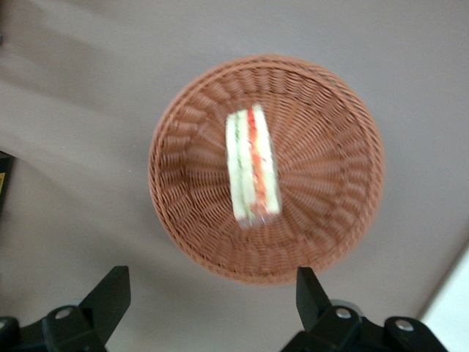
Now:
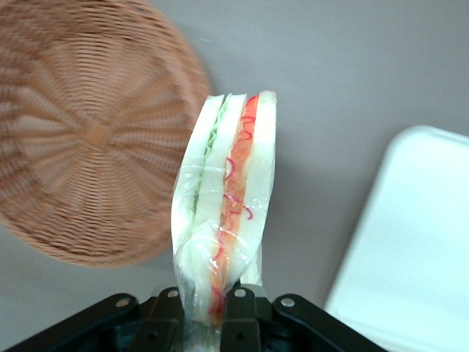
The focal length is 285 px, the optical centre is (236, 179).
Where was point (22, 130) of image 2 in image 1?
[190, 159]
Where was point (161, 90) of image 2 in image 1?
[322, 145]
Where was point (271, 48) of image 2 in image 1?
[411, 124]
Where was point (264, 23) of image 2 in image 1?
[410, 104]
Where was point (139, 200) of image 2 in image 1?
[281, 229]
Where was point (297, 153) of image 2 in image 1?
[414, 205]
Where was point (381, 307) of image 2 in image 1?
[458, 332]
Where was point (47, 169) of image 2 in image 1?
[204, 194]
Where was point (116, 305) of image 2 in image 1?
on the gripper
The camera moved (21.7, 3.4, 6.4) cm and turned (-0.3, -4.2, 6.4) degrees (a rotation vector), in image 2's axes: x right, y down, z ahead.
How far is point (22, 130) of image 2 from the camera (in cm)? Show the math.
Same point in image 1: (190, 159)
Lens distortion: small
Without the rotation = (190, 159) rotated by (0.3, 4.2, -6.4) degrees = (209, 162)
Parallax in x = 209 - 22 = 187 px
Pixels from centre = 209 - 236 = -27 px
Depth = (focal length * move right - pixels from centre * move ahead) / parallax = (285 * 21.7 - (-27) * 6.4) / 187 = (6184.5 - (-172.8)) / 187 = 6357.3 / 187 = 34.0 cm
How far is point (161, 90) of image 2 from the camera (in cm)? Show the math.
Same point in image 1: (322, 145)
Lens distortion: small
Without the rotation = (322, 145) rotated by (0.3, 4.2, -6.4) degrees = (341, 132)
Parallax in x = 341 - 161 = 180 px
Pixels from centre = 341 - 236 = 105 px
Depth = (focal length * move right - pixels from centre * move ahead) / parallax = (285 * 21.7 - 105 * 6.4) / 180 = (6184.5 - 672) / 180 = 5512.5 / 180 = 30.6 cm
